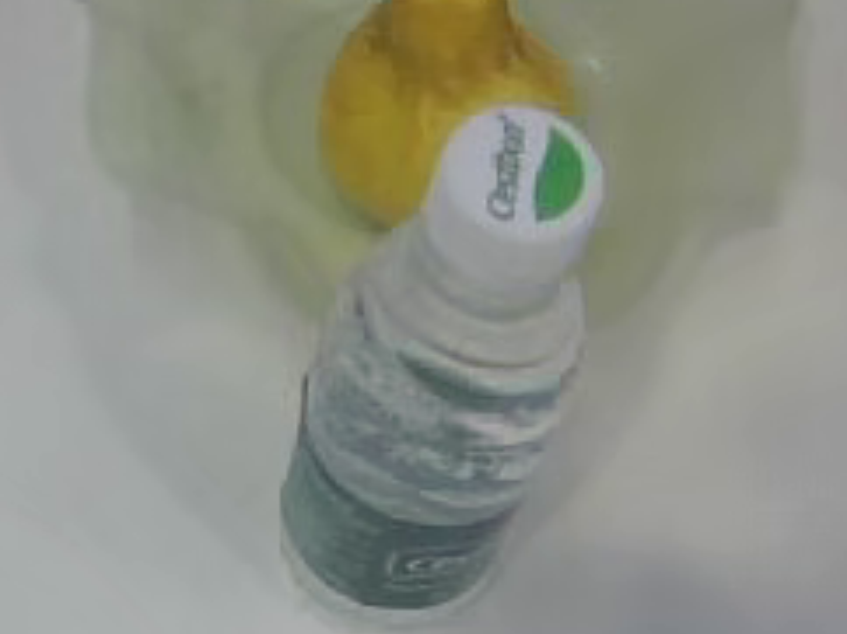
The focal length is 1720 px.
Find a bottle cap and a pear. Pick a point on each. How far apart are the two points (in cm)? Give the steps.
Bottle cap: pixel (516, 190), depth ≈ 31.9 cm
Pear: pixel (446, 50), depth ≈ 46.2 cm
Offset in the image plane ≈ 6.8 cm
Depth offset = 46.2 - 31.9 = 14.3 cm
Straight-line distance = √(offset in the image plane² + depth offset²) = √(6.8² + 14.3²) = 15.8 cm
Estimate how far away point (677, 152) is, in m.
0.508
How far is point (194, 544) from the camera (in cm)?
47.6
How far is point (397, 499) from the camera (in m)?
0.391
